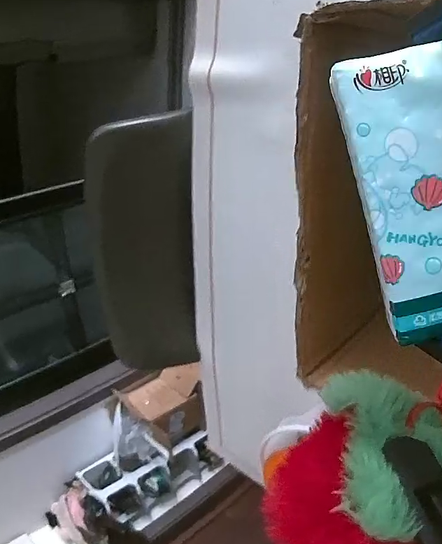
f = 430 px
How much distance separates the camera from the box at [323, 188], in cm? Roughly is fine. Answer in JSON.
{"value_cm": 24}

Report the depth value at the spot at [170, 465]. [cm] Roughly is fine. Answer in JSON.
{"value_cm": 180}

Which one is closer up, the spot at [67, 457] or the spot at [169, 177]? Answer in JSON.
{"value": "spot at [169, 177]"}

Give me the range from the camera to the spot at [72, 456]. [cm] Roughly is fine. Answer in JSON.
{"value_cm": 167}

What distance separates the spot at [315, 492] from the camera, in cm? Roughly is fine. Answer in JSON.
{"value_cm": 12}

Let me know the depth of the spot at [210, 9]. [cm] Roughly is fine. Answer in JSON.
{"value_cm": 42}

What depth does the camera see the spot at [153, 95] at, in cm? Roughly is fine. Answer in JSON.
{"value_cm": 163}

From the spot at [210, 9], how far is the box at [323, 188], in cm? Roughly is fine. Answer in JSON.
{"value_cm": 31}

